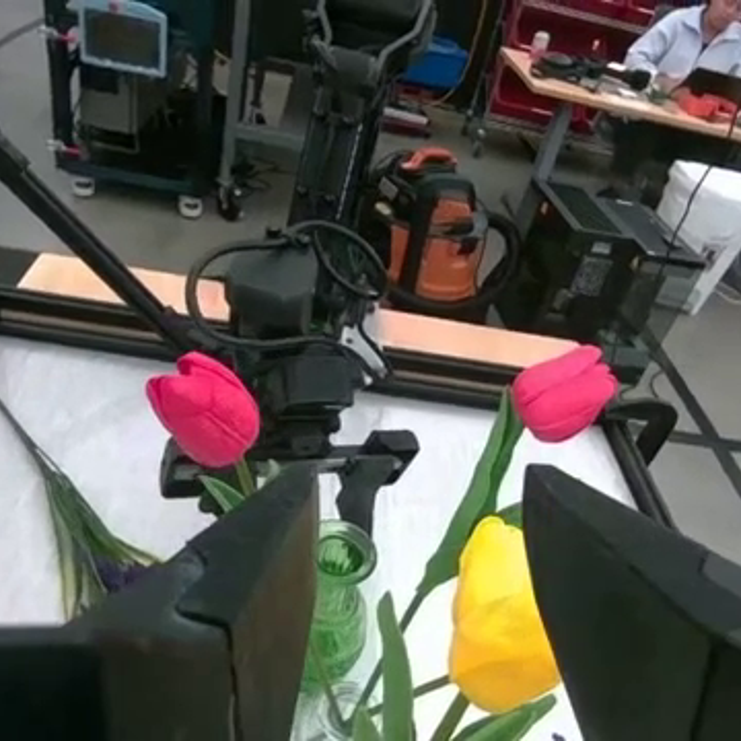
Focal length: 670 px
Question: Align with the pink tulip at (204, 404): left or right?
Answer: left

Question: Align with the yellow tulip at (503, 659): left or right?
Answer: right

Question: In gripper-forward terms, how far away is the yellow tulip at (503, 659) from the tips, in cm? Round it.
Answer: 5 cm

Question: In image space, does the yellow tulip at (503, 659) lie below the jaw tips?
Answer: yes

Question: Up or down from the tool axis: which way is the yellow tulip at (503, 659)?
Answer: down

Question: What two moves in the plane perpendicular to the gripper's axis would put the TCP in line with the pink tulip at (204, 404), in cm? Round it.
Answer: left: 7 cm / down: 4 cm

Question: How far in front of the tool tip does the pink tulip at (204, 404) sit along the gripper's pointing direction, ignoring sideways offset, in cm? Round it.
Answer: 13 cm

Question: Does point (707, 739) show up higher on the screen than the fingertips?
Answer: no

